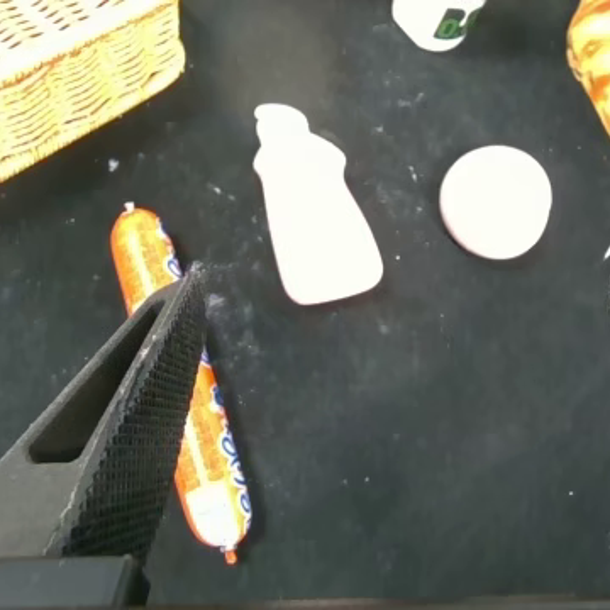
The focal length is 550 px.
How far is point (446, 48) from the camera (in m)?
0.392
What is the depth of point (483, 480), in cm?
29.5
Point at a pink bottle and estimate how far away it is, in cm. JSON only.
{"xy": [316, 214], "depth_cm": 29.2}
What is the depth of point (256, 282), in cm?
29.8
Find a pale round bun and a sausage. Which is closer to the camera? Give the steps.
Pale round bun: at (495, 200), depth ≈ 32.3 cm
Sausage: at (207, 454), depth ≈ 23.9 cm
Comparison: 23.9 < 32.3
Closer to the camera: sausage
